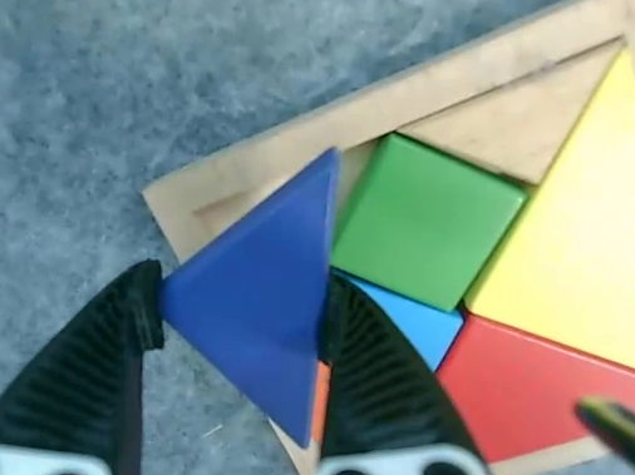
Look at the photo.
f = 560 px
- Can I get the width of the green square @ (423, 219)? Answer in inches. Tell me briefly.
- Edge to edge, the green square @ (423, 219) spans 1.4 inches.
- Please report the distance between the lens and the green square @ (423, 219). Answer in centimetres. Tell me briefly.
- From the viewpoint of this photo, the green square @ (423, 219) is 13.3 centimetres away.
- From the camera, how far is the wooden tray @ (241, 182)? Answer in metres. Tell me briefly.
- In camera coordinates, the wooden tray @ (241, 182) has a depth of 0.136 metres.
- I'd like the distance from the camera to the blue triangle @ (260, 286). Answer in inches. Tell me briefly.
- The distance from the camera to the blue triangle @ (260, 286) is 4.4 inches.
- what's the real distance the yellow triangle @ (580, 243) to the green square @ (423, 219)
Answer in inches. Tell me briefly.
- Between the yellow triangle @ (580, 243) and the green square @ (423, 219), the distance is 1.4 inches.
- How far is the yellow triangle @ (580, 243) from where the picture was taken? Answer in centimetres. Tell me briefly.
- The yellow triangle @ (580, 243) appears at a camera distance of 13.3 centimetres.
